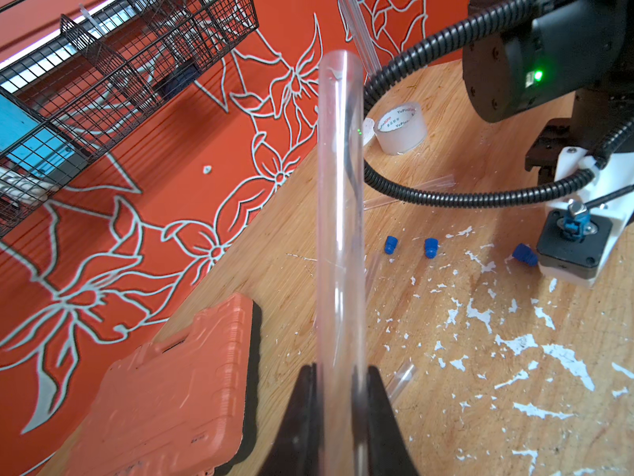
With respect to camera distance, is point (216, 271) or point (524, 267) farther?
point (216, 271)

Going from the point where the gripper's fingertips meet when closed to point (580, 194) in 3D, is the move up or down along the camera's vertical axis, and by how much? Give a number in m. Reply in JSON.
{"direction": "up", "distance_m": 0.073}

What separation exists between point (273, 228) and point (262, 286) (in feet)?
0.448

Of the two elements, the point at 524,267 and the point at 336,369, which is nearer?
the point at 336,369

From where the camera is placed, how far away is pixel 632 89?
0.128 m

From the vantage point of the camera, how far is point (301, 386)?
0.239ft

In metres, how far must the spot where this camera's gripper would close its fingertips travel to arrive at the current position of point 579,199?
0.172

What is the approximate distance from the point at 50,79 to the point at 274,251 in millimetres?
400

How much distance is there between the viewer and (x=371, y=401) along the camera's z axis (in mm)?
71

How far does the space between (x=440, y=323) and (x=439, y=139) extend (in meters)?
0.310

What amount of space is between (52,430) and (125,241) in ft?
1.065

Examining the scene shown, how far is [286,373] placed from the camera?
344 millimetres

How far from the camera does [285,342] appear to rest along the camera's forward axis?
374 mm

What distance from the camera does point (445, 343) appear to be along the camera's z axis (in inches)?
10.04

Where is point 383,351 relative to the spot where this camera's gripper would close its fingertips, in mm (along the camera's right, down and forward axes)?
(63, 68, 192)

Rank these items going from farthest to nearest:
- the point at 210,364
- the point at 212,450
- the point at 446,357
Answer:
the point at 210,364, the point at 212,450, the point at 446,357

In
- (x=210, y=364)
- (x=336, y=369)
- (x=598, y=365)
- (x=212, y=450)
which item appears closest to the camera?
(x=336, y=369)

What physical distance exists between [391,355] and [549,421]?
5.30 inches

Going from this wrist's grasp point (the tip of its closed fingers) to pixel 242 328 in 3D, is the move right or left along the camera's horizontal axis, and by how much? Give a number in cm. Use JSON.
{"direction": "left", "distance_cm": 10.7}

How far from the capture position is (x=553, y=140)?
19.4 cm

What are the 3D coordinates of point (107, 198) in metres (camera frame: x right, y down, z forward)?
(-0.365, -0.067, 0.515)

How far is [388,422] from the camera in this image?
0.206 feet

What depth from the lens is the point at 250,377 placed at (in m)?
0.372

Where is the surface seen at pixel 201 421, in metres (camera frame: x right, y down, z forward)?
(-0.119, 0.180, 0.300)

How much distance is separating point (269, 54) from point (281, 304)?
54.5cm

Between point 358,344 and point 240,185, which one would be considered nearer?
point 358,344

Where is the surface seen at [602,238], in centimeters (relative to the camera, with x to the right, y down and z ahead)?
(17.3, 0.1, 14.3)
